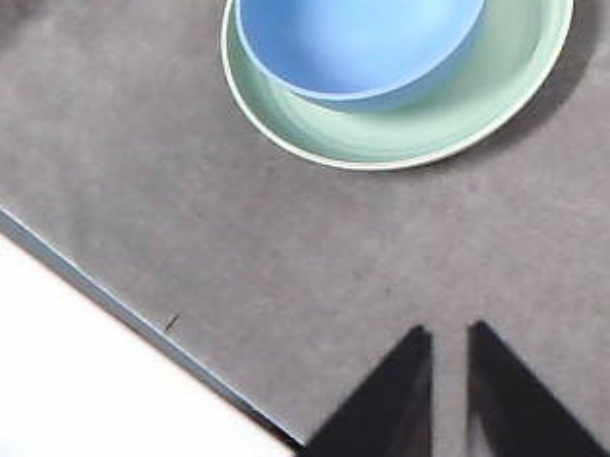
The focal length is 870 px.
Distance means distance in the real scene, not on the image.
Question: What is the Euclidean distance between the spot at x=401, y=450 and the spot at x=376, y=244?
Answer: approximately 0.358 metres

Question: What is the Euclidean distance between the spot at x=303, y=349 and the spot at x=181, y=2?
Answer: approximately 0.238 metres

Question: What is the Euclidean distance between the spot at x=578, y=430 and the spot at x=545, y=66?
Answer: approximately 0.374 metres

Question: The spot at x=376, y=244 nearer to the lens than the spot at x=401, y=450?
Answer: no

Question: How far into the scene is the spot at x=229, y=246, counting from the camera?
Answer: approximately 0.476 metres

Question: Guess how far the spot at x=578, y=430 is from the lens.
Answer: approximately 0.090 metres

